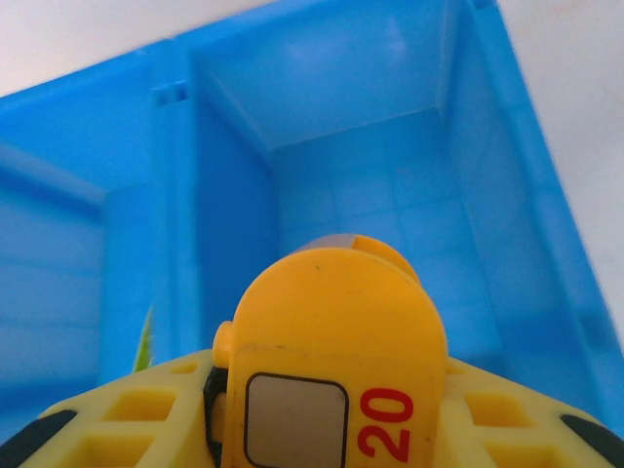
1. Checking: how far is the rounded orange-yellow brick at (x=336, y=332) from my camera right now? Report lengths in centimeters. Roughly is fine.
7
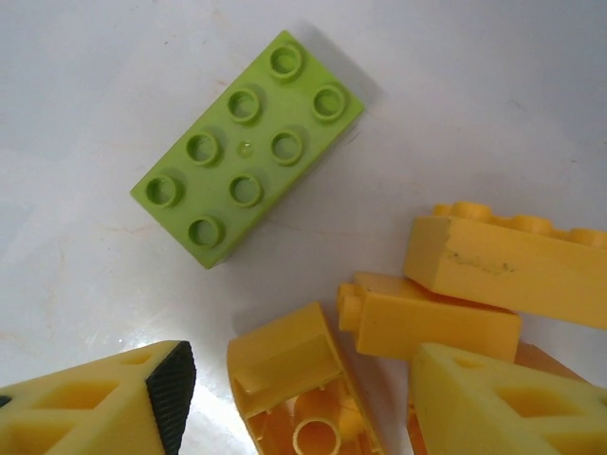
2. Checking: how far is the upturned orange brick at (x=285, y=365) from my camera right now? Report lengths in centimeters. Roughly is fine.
10
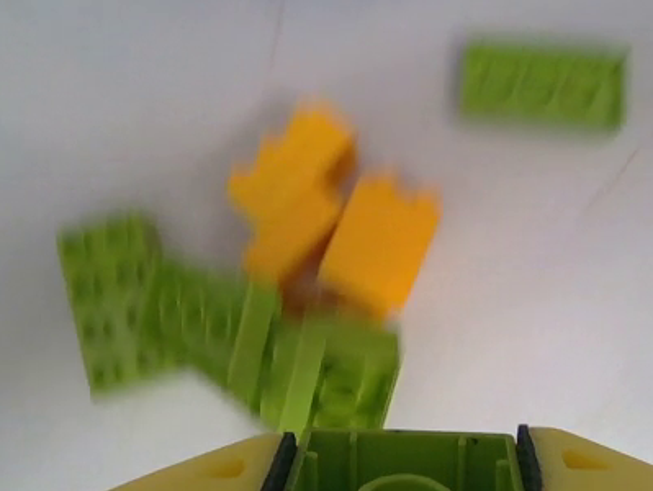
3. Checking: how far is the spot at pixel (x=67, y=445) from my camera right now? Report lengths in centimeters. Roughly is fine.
25
